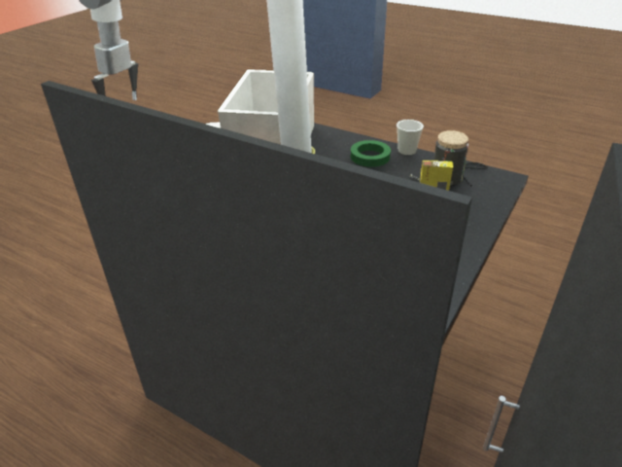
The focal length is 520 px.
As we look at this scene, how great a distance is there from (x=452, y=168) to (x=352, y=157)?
1.000 feet

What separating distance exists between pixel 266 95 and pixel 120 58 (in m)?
0.505

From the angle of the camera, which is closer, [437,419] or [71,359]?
[437,419]

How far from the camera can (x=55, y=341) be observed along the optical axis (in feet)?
6.256

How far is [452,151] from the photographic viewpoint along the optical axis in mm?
1295

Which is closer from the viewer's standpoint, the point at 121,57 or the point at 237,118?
the point at 121,57

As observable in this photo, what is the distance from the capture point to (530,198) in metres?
2.604

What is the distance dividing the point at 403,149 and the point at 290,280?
2.196ft

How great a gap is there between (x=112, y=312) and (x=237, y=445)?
31.65 inches

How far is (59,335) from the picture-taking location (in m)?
1.933

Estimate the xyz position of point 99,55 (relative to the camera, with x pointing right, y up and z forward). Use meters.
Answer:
(-0.478, 0.401, 1.186)

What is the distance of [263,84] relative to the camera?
1.590 meters

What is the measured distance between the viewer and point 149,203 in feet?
3.609

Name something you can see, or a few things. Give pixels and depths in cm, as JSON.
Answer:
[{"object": "jar", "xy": [452, 153], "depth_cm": 129.7}, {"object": "cup", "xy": [408, 136], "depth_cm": 145.3}, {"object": "box", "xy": [436, 173], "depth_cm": 128.7}]

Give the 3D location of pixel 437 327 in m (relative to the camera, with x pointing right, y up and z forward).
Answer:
(0.206, -0.152, 0.850)

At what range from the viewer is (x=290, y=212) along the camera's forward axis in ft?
2.918

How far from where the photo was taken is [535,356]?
2.827 ft

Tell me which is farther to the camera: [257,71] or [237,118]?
[257,71]
